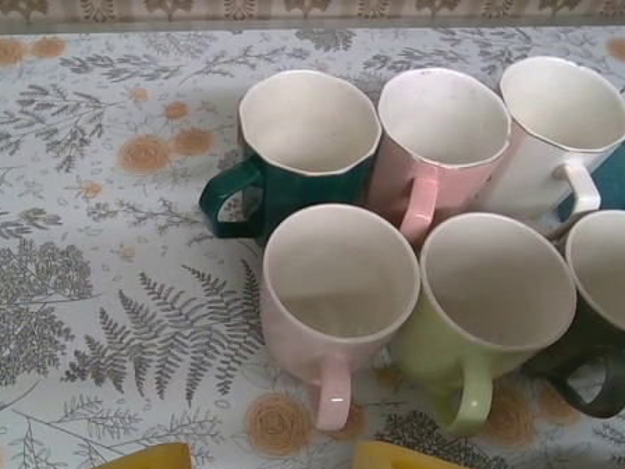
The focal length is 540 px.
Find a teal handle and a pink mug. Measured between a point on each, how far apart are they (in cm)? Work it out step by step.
Teal handle: at (244, 176), depth: about 30.7 cm
Pink mug: at (444, 121), depth: about 35.6 cm
Gap across the image: about 13.8 cm
Depth gap = 35.6 - 30.7 = 4.9 cm
Straight-line distance = sqrt(gap across the image^2 + depth gap^2) = sqrt(13.8^2 + 4.9^2) = 14.6 cm
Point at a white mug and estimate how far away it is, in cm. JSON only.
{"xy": [568, 113], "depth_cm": 36.2}
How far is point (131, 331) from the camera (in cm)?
36.1
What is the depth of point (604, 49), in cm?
55.2
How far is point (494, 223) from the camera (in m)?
0.299
